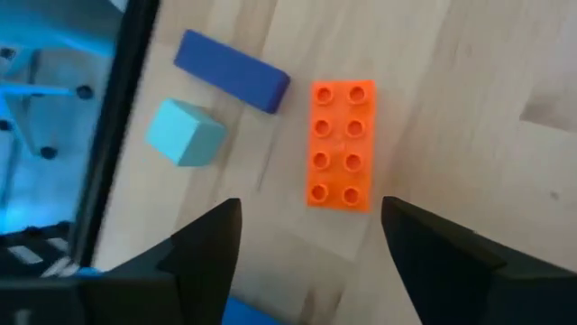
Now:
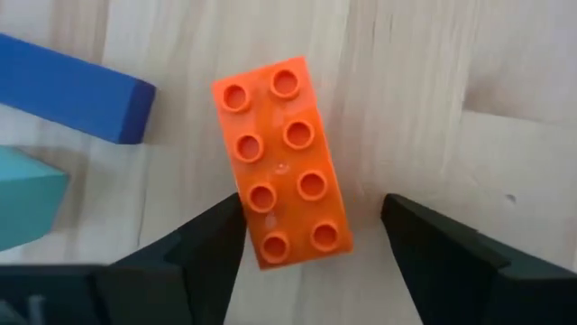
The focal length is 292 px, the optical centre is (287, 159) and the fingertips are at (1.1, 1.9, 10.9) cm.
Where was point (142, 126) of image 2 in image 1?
[278, 102]
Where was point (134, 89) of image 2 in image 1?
[276, 77]
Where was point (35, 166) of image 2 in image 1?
[211, 120]
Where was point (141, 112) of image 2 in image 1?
[278, 92]
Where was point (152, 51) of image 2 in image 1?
[293, 52]
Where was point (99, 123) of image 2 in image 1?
[252, 95]
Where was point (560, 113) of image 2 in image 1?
out of view
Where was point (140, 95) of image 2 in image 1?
[279, 81]
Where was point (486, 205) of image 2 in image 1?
[528, 197]
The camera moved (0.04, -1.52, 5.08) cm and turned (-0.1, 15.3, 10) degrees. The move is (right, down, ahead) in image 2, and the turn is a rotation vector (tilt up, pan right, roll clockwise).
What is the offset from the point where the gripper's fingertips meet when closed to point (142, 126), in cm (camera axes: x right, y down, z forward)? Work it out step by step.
In image 1: (278, 102)
Lens distortion: small
Corrected for the turn = (278, 102) rotated by (0.1, -15.3, -10) degrees = (187, 108)
Parallax in x = 187 − 142 = 45 px
Pixels from centre = 187 − 287 = -100 px
Depth = (focal length × move right − pixels from centre × move ahead) ÷ parallax = (292 × 0.04 − (-100) × 5.08) ÷ 45 = (11.68 − (-508)) ÷ 45 = 519.68 ÷ 45 = 11.5 cm
Right of the camera = (x − centre x) × depth ÷ focal length = (142 − 287) × 11.5 ÷ 292 = -5.7 cm
Down from the camera = (y − centre y) × depth ÷ focal length = (126 − 159) × 11.5 ÷ 292 = -1.3 cm
Offset = (right, down, depth) − fingertips = (-5.7, -1.3, 11.5) − (1.1, 1.9, 10.9) = (-6.8, -3.2, 0.6) cm
If I closed now, would that point be between the fingertips? no
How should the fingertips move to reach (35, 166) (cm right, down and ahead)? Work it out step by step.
In image 1: (211, 120)
Lens distortion: small
Corrected for the turn = (211, 120) rotated by (0.1, -15.3, -10) degrees = (113, 138)
Parallax in x = 113 − 35 = 78 px
Pixels from centre = 113 − 287 = -174 px
Depth = (focal length × move right − pixels from centre × move ahead) ÷ parallax = (292 × 0.04 − (-174) × 5.08) ÷ 78 = (11.68 − (-883.92)) ÷ 78 = 895.6 ÷ 78 = 11.5 cm
Right of the camera ≈ -10.1 cm
Down from the camera ≈ 0.3 cm
Offset = (right, down, depth) − fingertips = (-10.1, 0.3, 11.5) − (1.1, 1.9, 10.9) = (-11.2, -1.6, 0.6) cm
If I closed now, would that point be between the fingertips? no
